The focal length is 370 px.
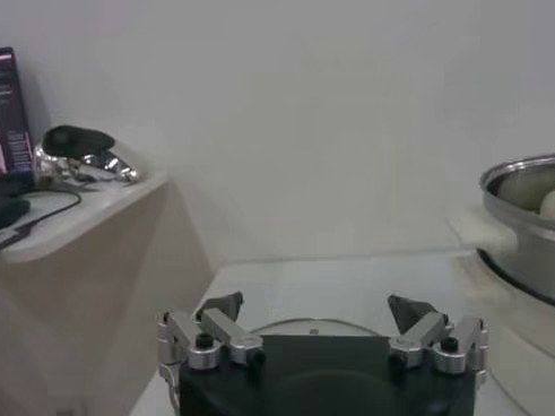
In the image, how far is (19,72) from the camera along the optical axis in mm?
741

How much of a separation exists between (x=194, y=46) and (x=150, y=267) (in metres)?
0.46

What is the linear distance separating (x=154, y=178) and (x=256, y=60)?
28.9 cm

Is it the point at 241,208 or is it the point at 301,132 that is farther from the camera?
the point at 241,208

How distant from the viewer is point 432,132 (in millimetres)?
634

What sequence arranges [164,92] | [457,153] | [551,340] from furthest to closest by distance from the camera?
[164,92] → [457,153] → [551,340]

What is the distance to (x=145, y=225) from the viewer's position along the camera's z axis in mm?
797

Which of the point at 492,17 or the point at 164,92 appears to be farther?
the point at 164,92

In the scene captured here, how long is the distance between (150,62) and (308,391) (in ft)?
2.26

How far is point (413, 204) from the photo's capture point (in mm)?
679

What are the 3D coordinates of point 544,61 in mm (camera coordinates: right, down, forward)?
(426, -234, 562)

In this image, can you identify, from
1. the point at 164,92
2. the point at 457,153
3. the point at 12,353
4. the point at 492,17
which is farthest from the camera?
the point at 12,353

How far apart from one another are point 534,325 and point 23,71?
2.984 feet

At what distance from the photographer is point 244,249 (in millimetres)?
772

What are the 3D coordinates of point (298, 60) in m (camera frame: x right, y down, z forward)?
(0.037, -0.253, 0.638)

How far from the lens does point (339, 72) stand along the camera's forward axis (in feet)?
2.07

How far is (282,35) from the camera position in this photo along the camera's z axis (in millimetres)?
629

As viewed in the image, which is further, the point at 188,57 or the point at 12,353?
the point at 12,353

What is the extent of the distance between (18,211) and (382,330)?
1.774 feet

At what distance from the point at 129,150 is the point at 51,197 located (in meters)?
0.16

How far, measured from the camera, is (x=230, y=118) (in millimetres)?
692

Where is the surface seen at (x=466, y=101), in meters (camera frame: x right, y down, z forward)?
(0.319, -0.181, 0.607)

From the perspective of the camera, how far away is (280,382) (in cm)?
13.4
